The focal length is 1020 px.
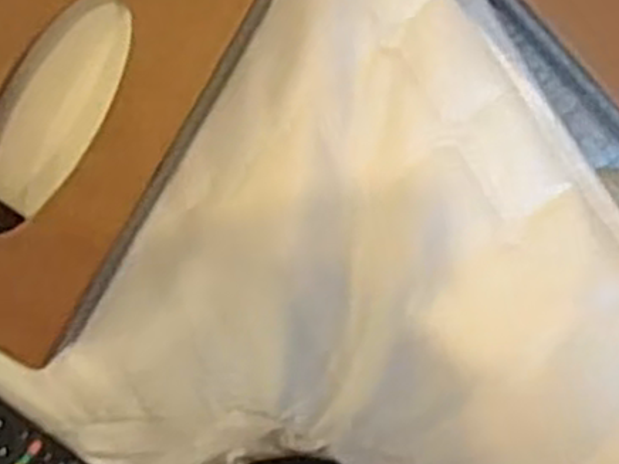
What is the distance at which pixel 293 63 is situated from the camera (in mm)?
591

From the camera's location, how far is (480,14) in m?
0.585

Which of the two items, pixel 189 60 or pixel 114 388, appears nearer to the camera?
pixel 189 60

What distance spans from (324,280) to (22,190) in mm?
182

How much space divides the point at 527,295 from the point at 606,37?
15.2cm

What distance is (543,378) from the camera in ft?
1.977

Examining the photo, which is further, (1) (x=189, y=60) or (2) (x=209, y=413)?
(2) (x=209, y=413)

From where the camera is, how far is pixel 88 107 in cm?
57.6

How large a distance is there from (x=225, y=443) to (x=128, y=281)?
0.113m

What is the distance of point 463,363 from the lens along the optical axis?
0.603m

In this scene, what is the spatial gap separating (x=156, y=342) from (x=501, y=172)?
226mm

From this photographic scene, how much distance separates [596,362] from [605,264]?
0.058m

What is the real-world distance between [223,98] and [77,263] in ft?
0.430

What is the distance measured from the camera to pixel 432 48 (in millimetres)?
589

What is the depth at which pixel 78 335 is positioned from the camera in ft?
1.982

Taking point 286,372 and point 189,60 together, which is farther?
point 286,372

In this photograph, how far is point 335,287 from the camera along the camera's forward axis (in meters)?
0.603

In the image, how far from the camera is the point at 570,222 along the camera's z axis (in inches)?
23.07

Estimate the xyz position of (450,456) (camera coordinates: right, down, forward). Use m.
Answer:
(0.083, 0.132, 0.613)

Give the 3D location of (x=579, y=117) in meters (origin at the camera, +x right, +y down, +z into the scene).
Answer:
(0.157, -0.067, 0.596)

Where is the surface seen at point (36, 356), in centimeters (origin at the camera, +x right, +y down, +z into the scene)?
(-14.7, 6.7, 54.6)
